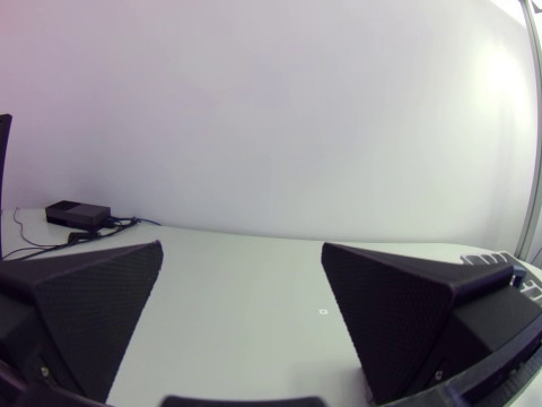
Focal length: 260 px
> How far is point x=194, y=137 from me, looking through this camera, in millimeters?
764 millimeters
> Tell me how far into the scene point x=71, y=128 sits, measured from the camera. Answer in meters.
0.726 meters
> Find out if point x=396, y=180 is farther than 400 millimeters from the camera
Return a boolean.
True
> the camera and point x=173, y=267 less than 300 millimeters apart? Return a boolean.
False
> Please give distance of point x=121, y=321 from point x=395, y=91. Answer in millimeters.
921 millimeters
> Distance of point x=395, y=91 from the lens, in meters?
0.737 meters
